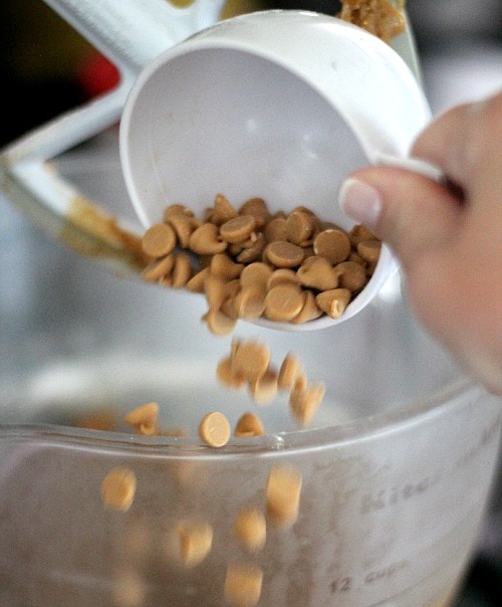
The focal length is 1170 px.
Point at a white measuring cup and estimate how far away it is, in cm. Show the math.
Position in the image: (268, 120)
Endpoints: (120, 135), (428, 108)
Span in pixels = sqrt((428 - 120)**2 + (135 - 108)**2) = 309 px
Physical span ~ 8.6 cm
Depth = focal length * physical span / span in pixels = 1170 * 8.6 / 309 = 32.6 cm
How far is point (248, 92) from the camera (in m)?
0.329
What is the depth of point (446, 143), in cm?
24.7
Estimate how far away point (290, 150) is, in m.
0.333
